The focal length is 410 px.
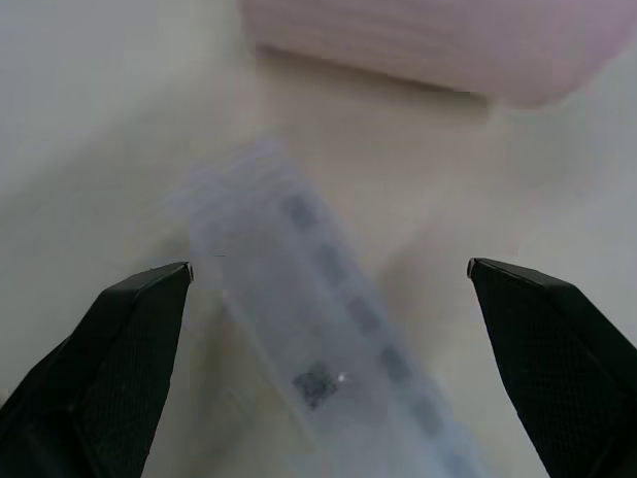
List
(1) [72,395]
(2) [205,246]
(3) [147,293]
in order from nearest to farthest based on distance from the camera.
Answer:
1. (1) [72,395]
2. (3) [147,293]
3. (2) [205,246]

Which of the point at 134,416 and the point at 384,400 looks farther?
the point at 384,400

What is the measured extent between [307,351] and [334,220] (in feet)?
0.120

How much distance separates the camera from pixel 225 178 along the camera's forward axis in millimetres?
113

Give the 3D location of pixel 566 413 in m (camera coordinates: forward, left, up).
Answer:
(0.065, -0.040, -0.028)

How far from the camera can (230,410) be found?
3.74 inches

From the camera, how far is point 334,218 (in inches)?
4.54

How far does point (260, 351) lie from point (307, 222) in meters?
0.037

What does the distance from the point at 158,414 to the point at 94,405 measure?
24mm

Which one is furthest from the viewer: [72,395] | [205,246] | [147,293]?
[205,246]

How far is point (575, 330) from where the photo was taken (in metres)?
0.064

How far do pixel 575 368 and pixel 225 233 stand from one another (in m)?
0.082

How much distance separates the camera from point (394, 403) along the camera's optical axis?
10.2 centimetres

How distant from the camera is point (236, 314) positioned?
103 millimetres

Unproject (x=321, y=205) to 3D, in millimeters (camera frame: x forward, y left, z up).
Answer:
(116, -1, 10)

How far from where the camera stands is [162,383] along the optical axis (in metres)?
0.080

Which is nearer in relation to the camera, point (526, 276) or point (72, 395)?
point (72, 395)

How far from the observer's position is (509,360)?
0.272 ft

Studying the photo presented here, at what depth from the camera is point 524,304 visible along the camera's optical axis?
77 millimetres

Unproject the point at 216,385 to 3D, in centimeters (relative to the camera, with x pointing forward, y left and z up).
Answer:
(9.6, 2.4, -3.5)
